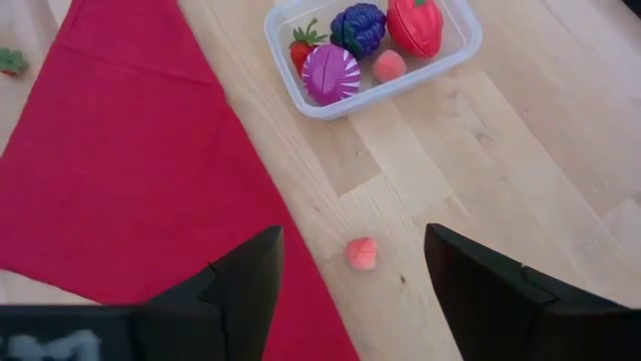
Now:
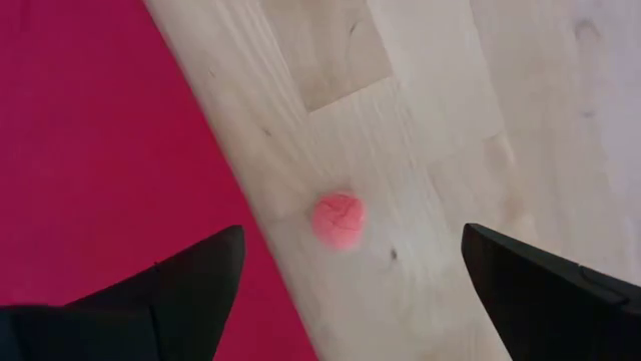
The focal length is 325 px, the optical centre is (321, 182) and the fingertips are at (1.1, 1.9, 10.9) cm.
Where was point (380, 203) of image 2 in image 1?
[386, 243]
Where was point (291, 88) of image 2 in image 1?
[328, 185]
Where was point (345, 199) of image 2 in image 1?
[364, 243]
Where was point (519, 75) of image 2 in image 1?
[453, 164]
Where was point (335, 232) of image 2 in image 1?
[360, 263]
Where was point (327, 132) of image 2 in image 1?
[350, 206]
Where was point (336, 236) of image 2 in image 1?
[360, 265]
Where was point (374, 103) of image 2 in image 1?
[374, 188]
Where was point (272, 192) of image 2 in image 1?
[322, 243]
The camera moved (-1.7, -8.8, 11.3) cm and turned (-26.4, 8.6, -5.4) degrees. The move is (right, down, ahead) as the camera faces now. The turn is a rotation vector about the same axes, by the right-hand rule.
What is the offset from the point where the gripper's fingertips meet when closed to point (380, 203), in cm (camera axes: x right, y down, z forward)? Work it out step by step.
Same point in image 1: (386, 243)
Lens distortion: small
Without the rotation = (386, 243) rotated by (26.4, -8.6, 5.4) degrees = (338, 94)
Parallax in y = 94 - 203 = -109 px
Pixels from centre = 94 - 182 = -88 px
Depth = (focal length * move down - pixels from centre * move ahead) / parallax = (325 * (-8.8) - (-88) * 11.3) / (-109) = (-2860 - (-994.4)) / (-109) = -1865.6 / (-109) = 17.1 cm
Right of the camera = (x - centre x) * depth / focal length = (380 - 321) * 17.1 / 325 = 3.1 cm
Down from the camera = (y - centre y) * depth / focal length = (203 - 182) * 17.1 / 325 = 1.1 cm
From the fingertips = (right, down, depth) - fingertips = (3.1, 1.1, 17.1) - (1.1, 1.9, 10.9) = (2.0, -0.8, 6.2) cm
Would the fingertips close on that exact spot? no
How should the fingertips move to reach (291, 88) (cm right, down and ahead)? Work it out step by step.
Same point in image 1: (328, 185)
Lens distortion: small
Without the rotation = (328, 185) rotated by (26.4, -8.6, 5.4) degrees = (284, 22)
Parallax in y = 22 - 88 = -66 px
Pixels from centre = 22 - 182 = -160 px
Depth = (focal length * move down - pixels from centre * move ahead) / parallax = (325 * (-8.8) - (-160) * 11.3) / (-66) = (-2860 - (-1808)) / (-66) = -1052 / (-66) = 15.9 cm
Right of the camera = (x - centre x) * depth / focal length = (291 - 321) * 15.9 / 325 = -1.5 cm
Down from the camera = (y - centre y) * depth / focal length = (88 - 182) * 15.9 / 325 = -4.6 cm
From the fingertips = (right, down, depth) - fingertips = (-1.5, -4.6, 15.9) - (1.1, 1.9, 10.9) = (-2.6, -6.5, 5.0) cm
Would the fingertips close on that exact spot? no
